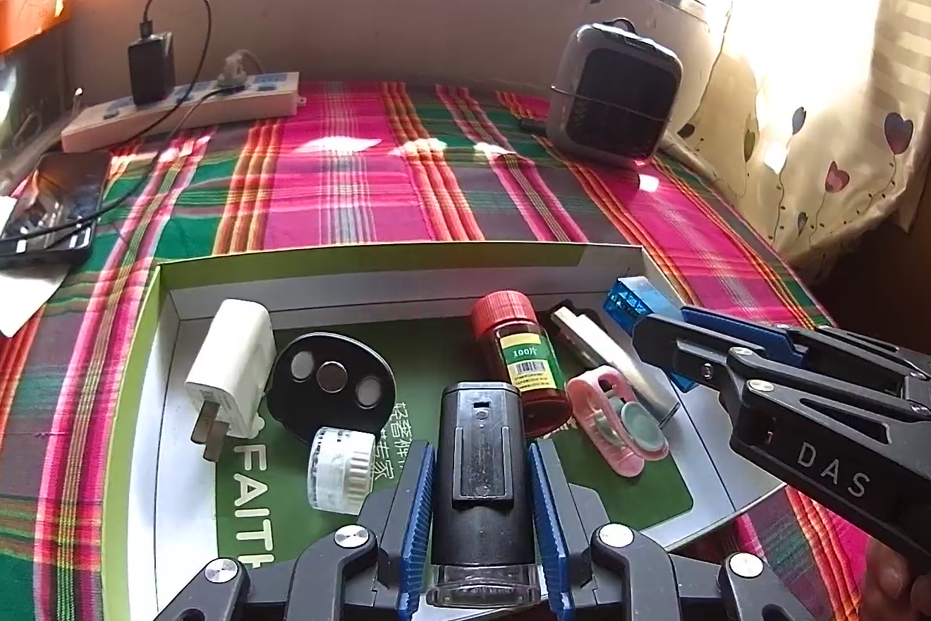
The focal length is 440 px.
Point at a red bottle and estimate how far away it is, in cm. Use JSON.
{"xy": [515, 346], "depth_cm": 16.2}
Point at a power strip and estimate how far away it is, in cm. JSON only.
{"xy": [269, 94], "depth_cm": 31.3}
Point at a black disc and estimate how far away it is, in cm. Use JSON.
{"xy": [328, 382], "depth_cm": 14.2}
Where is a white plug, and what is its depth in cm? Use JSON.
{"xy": [226, 382], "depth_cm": 12.2}
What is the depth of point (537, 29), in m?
0.45
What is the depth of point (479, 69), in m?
0.48
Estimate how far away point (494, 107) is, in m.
0.44
